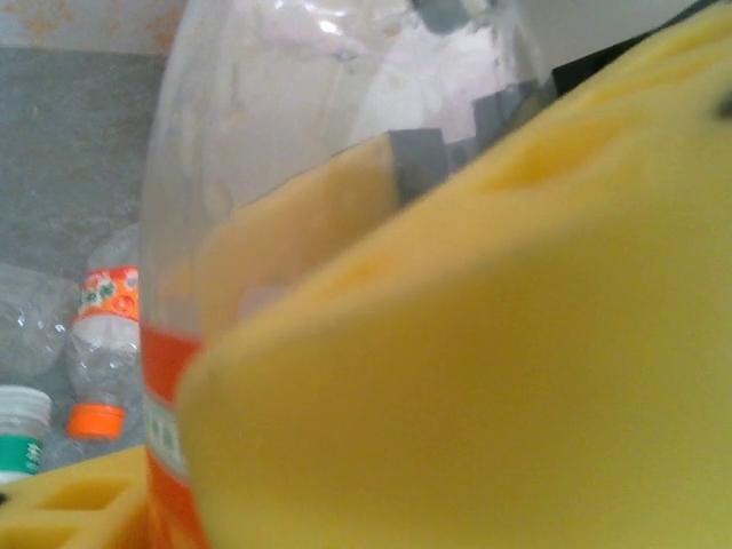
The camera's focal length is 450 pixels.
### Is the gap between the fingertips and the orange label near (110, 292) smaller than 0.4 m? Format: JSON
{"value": true}

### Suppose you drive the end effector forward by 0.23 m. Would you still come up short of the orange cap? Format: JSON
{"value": false}

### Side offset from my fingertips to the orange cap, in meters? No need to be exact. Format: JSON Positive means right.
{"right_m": -0.17}

